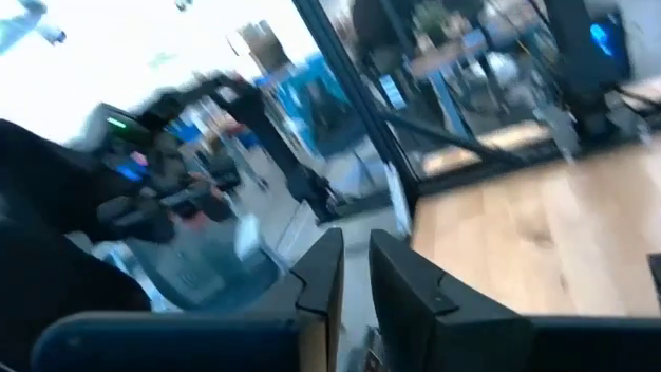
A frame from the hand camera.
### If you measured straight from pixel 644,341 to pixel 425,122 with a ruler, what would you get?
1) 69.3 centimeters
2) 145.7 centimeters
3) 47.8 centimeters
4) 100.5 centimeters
1) 69.3 centimeters

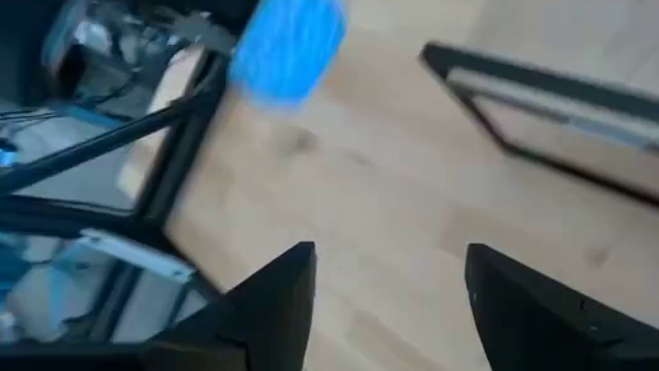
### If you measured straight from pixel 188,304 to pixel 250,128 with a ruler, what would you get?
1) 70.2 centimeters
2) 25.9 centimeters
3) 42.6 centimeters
2) 25.9 centimeters

